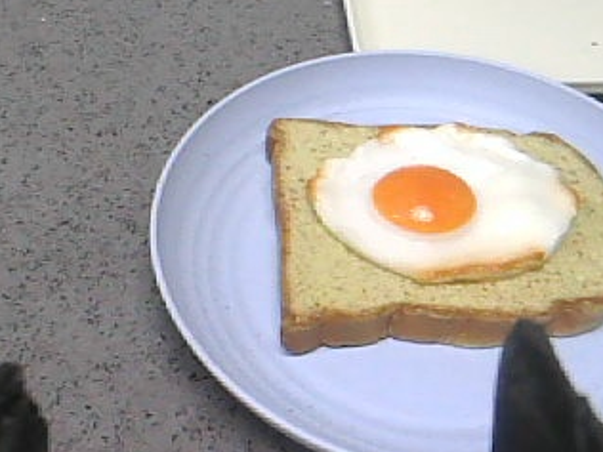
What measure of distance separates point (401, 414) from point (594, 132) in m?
0.166

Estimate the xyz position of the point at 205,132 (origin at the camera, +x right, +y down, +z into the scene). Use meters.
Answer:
(-0.041, -0.040, 0.398)

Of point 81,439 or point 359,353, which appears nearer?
point 81,439

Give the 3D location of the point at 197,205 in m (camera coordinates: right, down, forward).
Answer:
(-0.043, -0.009, 0.385)

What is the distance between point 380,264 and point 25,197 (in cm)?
16.0

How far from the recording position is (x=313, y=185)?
37.7 centimetres

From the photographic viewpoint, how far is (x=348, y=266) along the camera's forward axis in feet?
1.163

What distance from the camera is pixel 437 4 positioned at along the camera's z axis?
52.3 cm

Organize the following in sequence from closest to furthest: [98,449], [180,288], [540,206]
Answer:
[98,449] < [180,288] < [540,206]

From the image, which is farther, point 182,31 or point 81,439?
point 182,31

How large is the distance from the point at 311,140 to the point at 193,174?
0.053m

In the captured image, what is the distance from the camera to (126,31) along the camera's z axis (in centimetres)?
49.2

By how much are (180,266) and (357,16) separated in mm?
215

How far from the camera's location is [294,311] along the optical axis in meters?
0.339

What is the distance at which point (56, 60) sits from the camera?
1.547 ft

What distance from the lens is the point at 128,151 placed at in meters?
0.428

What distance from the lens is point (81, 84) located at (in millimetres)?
460

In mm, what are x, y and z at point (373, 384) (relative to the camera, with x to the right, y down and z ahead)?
(26, 58, 344)

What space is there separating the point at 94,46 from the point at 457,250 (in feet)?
0.761

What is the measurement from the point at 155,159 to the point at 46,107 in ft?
0.209

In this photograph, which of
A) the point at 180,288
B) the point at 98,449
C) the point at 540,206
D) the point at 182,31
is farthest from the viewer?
the point at 182,31

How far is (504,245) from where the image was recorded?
0.357m
